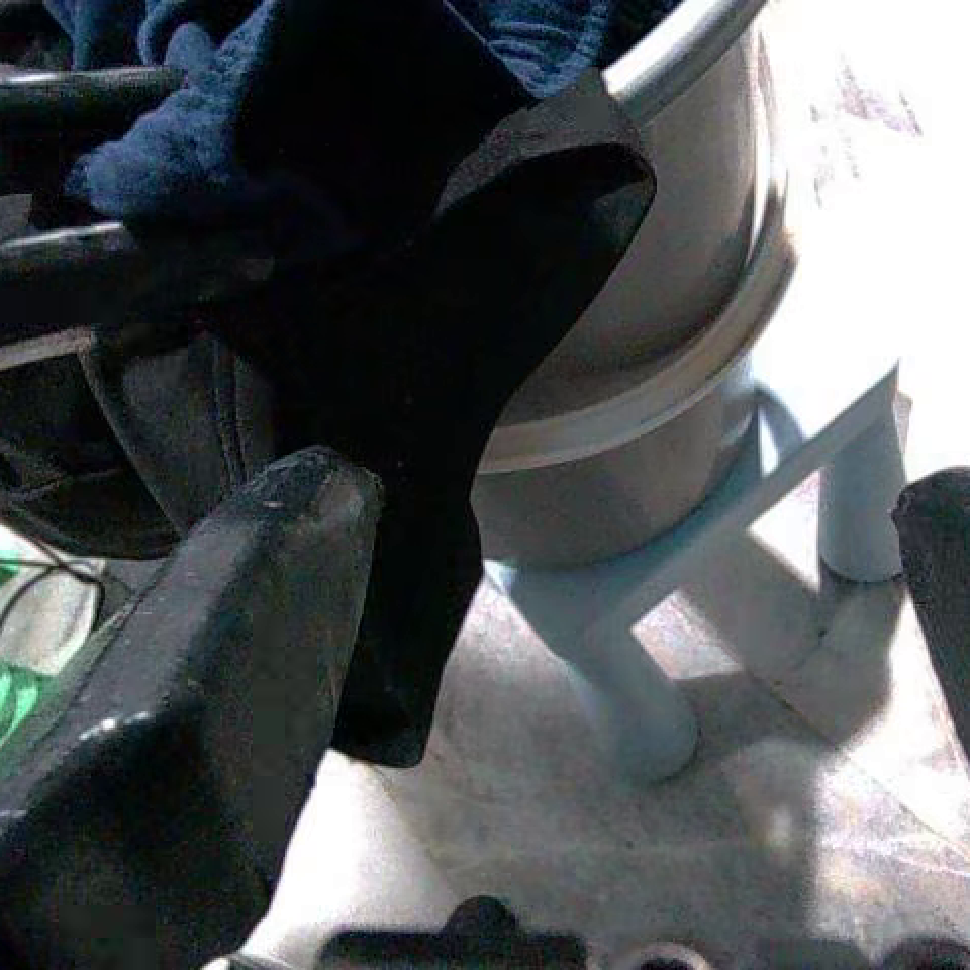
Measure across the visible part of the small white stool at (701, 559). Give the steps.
True size ~ 28.6 cm
Edges: (574, 683), (896, 371)
Size in the image = sqrt((896 - 574)**2 + (683 - 371)**2) = 448 px
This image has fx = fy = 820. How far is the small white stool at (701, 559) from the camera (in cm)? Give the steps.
Distance from the camera = focal length * true size / size in the image = 820 * 28.6 / 448 = 52.3 cm
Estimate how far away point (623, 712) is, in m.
0.582
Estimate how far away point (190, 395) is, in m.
0.199
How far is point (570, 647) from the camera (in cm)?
49.3
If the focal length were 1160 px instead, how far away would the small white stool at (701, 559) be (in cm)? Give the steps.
Distance from the camera = focal length * true size / size in the image = 1160 * 28.6 / 448 = 74.1 cm
